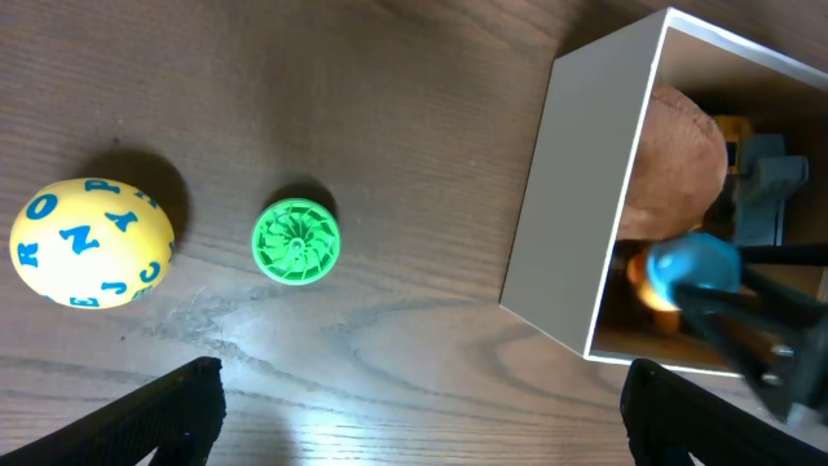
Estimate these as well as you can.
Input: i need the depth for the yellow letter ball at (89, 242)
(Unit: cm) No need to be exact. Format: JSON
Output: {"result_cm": 19}
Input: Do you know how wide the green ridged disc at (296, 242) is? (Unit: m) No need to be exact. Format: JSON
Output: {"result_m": 0.05}
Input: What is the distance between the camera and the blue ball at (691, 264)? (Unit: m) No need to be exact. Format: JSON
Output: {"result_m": 0.25}
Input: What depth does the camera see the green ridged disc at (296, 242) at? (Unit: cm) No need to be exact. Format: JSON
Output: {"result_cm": 25}
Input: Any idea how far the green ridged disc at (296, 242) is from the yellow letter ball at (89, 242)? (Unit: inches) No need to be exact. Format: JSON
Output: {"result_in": 4}
